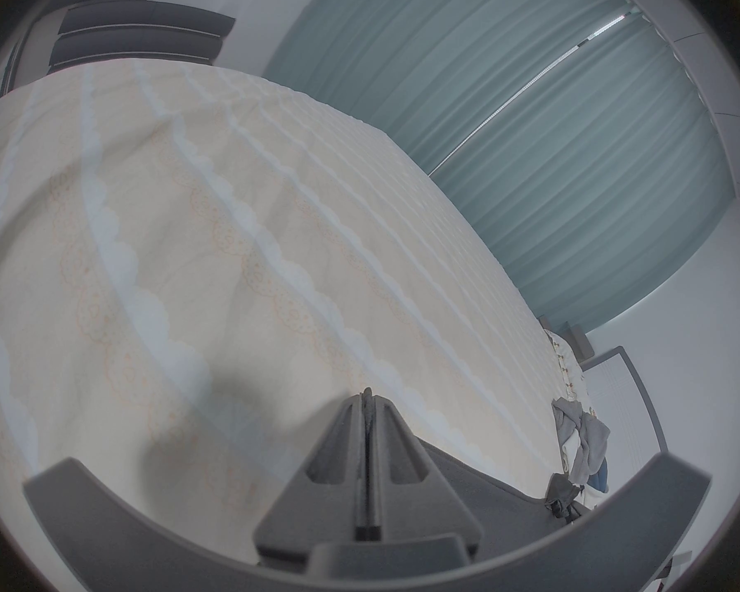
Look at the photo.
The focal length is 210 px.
the point at column 196, row 277 vs the point at column 549, row 213 closest: The point at column 196, row 277.
camera range to the point at column 474, row 210: 1180 mm.
camera-nearest of the point at column 262, row 384 and the point at column 333, row 260: The point at column 262, row 384.
